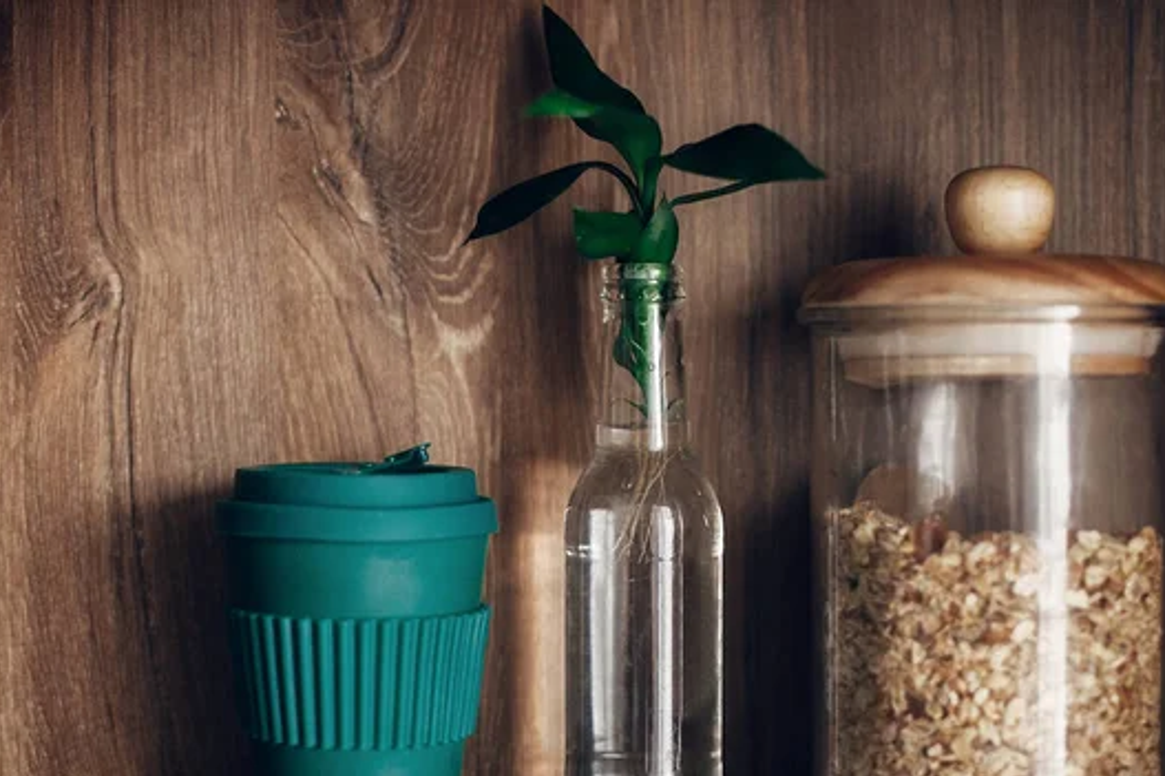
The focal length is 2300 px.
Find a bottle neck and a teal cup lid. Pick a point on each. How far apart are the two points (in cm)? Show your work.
Bottle neck: at (642, 359), depth ≈ 83.1 cm
Teal cup lid: at (357, 500), depth ≈ 78.7 cm
Difference across the image ≈ 11.0 cm
Depth difference = 83.1 - 78.7 = 4.4 cm
Distance = sqrt(difference across the image^2 + depth difference^2) = sqrt(11.0^2 + 4.4^2) = 11.8 cm
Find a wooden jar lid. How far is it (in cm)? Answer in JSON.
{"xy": [1000, 264], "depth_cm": 76.2}
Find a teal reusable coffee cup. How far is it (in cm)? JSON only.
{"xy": [359, 646], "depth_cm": 78.6}
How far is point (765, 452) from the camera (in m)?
0.89
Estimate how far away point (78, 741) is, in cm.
89.2
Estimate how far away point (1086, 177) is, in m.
0.89
